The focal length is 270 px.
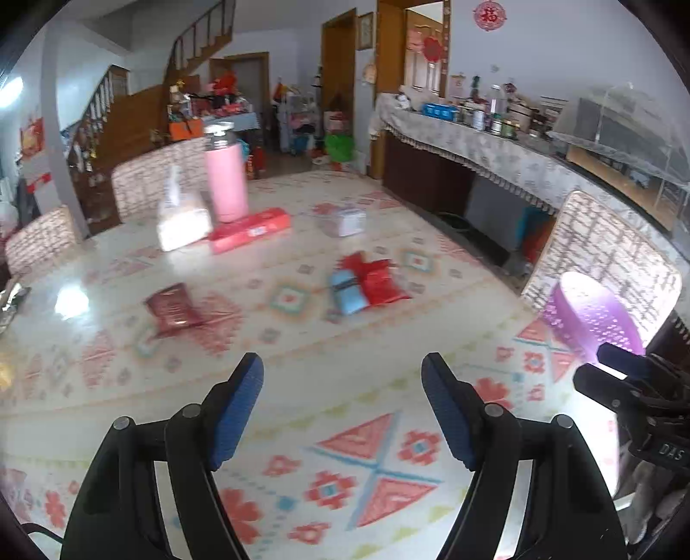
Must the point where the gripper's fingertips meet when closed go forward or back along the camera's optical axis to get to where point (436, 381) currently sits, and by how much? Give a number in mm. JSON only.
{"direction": "back", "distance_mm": 33}

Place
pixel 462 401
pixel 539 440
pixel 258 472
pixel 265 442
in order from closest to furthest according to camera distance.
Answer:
pixel 539 440 → pixel 462 401 → pixel 258 472 → pixel 265 442

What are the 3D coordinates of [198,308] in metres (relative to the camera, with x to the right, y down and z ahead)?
(-0.182, 0.028, 0.297)

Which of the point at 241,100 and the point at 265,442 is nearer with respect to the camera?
the point at 265,442

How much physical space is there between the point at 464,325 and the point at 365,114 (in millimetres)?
2934

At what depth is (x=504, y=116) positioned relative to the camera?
865 mm

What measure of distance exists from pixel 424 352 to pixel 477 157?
1108mm

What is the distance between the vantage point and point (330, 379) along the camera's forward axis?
0.234 m

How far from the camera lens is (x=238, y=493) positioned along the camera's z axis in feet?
0.486

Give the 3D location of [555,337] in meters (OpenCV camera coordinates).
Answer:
(0.277, 0.067, 0.260)

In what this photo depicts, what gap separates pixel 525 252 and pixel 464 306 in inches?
45.64

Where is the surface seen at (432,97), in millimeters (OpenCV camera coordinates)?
(544, -1153, 1246)

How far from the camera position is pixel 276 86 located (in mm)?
3644

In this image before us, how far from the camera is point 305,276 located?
343mm

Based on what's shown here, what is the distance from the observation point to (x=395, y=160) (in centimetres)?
156.5

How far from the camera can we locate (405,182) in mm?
1576

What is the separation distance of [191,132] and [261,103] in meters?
2.568

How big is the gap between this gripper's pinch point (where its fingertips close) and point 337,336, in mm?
143

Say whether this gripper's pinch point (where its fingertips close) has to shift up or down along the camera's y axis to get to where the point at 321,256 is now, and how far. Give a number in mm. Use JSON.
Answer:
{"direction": "up", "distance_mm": 77}

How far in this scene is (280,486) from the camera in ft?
0.516

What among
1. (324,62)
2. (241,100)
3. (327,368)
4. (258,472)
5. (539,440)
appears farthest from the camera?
(324,62)

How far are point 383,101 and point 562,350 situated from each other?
1.721 metres

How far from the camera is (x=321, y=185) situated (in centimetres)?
59.1

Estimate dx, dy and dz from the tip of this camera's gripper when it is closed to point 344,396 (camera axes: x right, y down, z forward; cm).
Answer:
(0.1, 6.3, 9.1)

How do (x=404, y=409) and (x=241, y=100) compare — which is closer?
(x=404, y=409)

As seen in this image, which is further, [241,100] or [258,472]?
[241,100]

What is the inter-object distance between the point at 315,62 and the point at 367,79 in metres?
1.935
